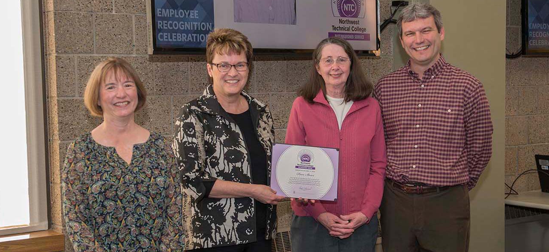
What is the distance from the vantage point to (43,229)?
299 cm

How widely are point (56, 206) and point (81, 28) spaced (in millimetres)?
969

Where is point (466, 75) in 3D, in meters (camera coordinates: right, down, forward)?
(0.91, -0.24, 2.63)

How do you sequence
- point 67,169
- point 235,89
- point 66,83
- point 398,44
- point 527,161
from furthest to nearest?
point 527,161, point 398,44, point 66,83, point 235,89, point 67,169

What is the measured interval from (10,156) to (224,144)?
1359 mm

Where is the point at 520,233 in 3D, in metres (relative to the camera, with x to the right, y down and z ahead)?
(2.01, 0.88, 4.52)

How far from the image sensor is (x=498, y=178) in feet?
12.9

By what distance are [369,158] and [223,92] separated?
72cm

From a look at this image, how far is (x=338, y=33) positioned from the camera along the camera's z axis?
11.8 ft

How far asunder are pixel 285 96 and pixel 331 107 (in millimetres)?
1106

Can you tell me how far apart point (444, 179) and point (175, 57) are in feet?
5.34

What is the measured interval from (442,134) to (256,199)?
0.93m

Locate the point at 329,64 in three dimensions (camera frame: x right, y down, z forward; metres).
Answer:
(0.25, -0.28, 2.47)

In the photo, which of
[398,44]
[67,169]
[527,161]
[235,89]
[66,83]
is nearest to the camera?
[67,169]

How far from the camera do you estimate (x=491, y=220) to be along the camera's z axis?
3.92 m

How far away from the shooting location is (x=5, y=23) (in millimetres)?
2884

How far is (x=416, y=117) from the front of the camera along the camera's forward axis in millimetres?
2589

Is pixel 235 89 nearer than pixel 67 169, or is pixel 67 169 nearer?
pixel 67 169

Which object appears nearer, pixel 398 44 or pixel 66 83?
pixel 66 83

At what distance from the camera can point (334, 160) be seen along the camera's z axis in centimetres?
233

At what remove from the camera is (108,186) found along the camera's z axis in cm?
184

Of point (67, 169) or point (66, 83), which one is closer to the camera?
point (67, 169)

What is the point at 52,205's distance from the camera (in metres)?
3.01
